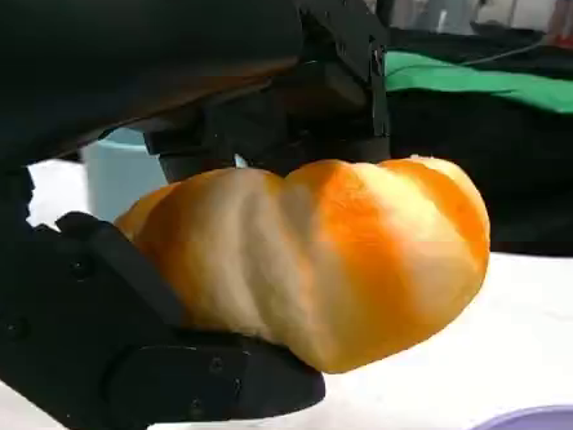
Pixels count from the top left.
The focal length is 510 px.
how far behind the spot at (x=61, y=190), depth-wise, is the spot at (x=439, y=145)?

20.6 cm

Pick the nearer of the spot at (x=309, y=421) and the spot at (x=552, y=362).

the spot at (x=309, y=421)

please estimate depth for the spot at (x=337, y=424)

23.5 cm

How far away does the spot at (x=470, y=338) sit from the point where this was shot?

30.5 cm

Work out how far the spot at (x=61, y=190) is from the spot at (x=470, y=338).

36.6 cm

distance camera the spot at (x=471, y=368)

27.9 cm

